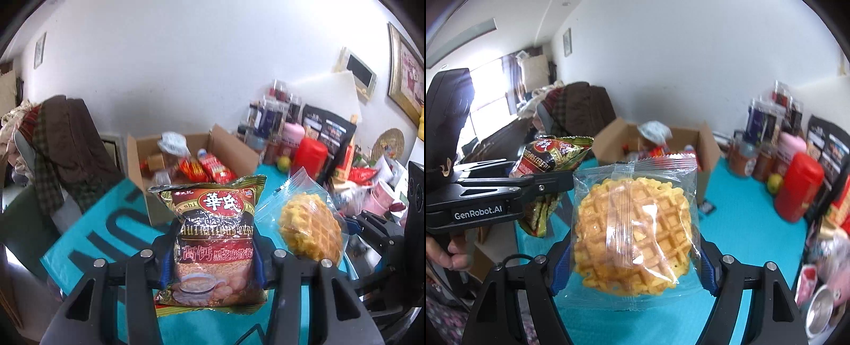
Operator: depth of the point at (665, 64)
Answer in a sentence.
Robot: I'd estimate 0.652 m.
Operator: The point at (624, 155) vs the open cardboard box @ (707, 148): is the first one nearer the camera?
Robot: no
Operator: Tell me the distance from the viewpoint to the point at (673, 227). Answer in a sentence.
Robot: The depth is 0.091 m.
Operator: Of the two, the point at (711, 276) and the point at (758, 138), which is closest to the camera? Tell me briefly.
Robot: The point at (711, 276), by the look of it.
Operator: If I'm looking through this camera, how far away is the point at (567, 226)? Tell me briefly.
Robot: Approximately 0.299 m.
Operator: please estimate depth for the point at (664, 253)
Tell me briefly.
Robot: Close to 0.083 m.
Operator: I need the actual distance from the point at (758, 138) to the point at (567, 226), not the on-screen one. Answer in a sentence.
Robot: It comes to 0.490 m.
